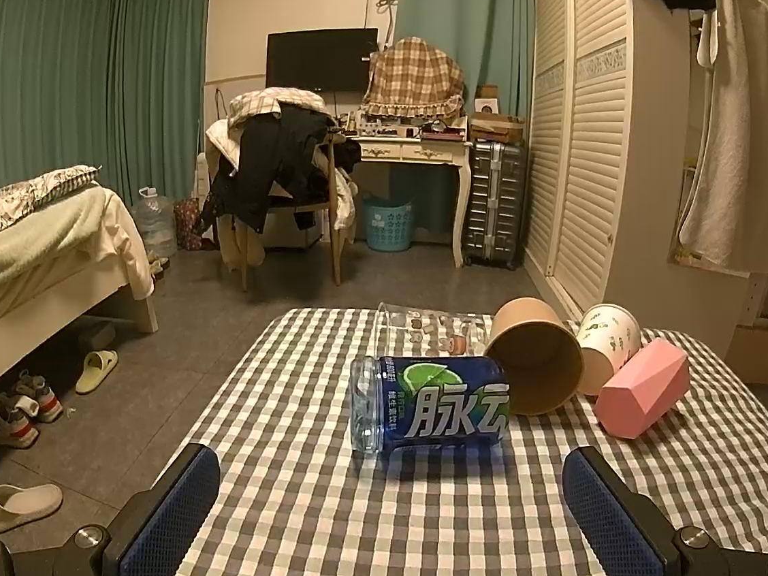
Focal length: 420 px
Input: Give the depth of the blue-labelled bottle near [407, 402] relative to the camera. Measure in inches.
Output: Its depth is about 10.8 inches.
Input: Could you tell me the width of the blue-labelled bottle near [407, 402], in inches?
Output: Maybe 2.4 inches.
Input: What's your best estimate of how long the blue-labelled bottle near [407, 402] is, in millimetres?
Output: 109 millimetres, roughly.
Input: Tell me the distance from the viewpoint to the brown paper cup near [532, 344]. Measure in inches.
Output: About 14.7 inches.
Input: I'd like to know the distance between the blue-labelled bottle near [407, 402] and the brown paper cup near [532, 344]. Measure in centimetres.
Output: I get 15.8 centimetres.
